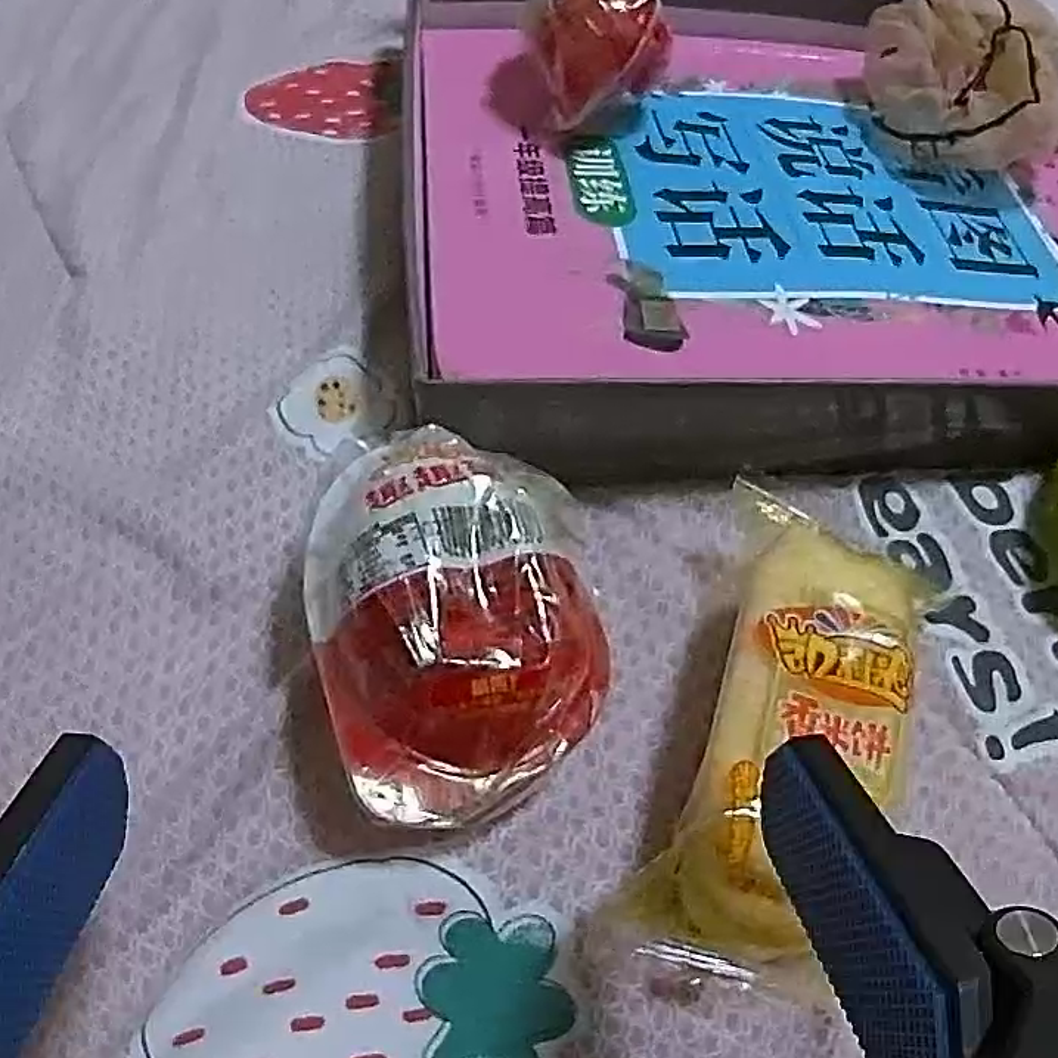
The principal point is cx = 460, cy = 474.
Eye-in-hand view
Operator: Determine the vector, in millimetres, from the camera's origin to the yellow cake pack, with components along x right, y down, z forward.
Robot: (64, 39, 154)
Operator: Using a camera-centered coordinate system with x right, y down, z forward, where is the beige scrunchie, in millimetres?
Robot: (200, -167, 283)
